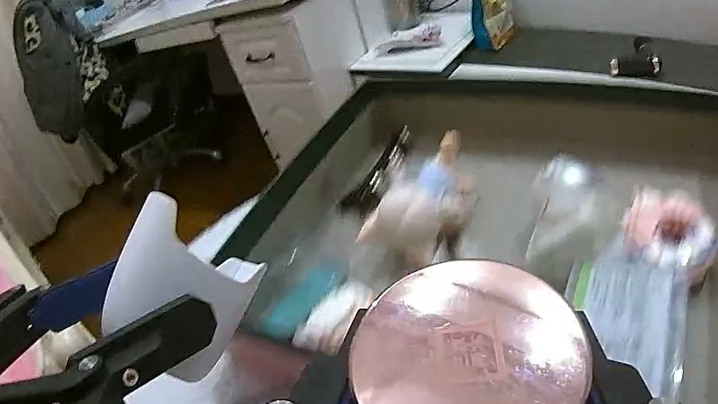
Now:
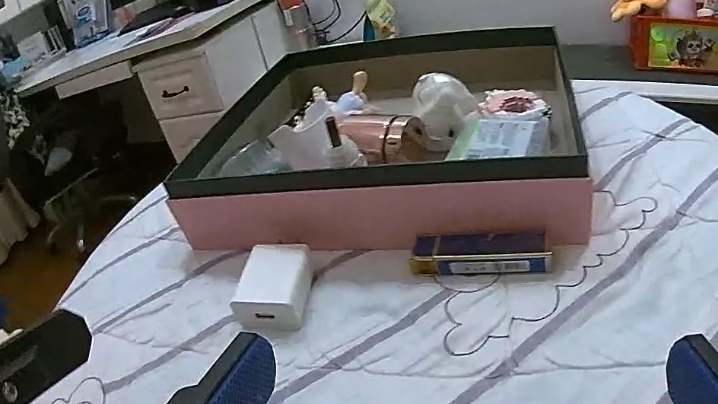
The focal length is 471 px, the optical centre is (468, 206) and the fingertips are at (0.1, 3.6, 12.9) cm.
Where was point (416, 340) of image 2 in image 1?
out of view
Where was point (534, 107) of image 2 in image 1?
[697, 238]
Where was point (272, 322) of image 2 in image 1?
out of view
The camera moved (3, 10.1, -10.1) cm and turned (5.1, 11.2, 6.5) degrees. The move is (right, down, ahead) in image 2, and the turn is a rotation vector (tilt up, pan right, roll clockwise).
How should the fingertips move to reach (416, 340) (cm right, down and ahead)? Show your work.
Same point in image 1: out of view, so can't triangulate
Estimated depth ≈ 22.8 cm
Right of the camera ≈ -2.6 cm
Down from the camera ≈ 6.7 cm
From the fingertips = (right, down, depth) − fingertips = (-2.6, 6.7, 22.8) − (0.1, 3.6, 12.9) = (-2.7, 3.1, 9.9) cm
Between the fingers? no
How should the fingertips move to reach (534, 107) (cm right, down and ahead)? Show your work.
Same point in image 1: (697, 238)
Lens distortion: large, but it has little effect on this depth
Without the rotation = (697, 238) rotated by (-5.1, -11.2, -6.5) degrees = (597, 257)
Disparity in y = 257 − 107 = 150 px
Pixels from centre = 257 − 206 = 51 px
Depth = (focal length × move down − pixels from centre × move ahead) / disparity = (471 × 10.1 − 51 × (-10.1)) / 150 = (4757.1 − (-515.1)) / 150 = 5272.2 / 150 = 35.1 cm
Right of the camera ≈ 5.1 cm
Down from the camera ≈ -7.6 cm
From the fingertips = (right, down, depth) − fingertips = (5.1, -7.6, 35.1) − (0.1, 3.6, 12.9) = (5.0, -11.2, 22.2) cm
Between the fingers? no
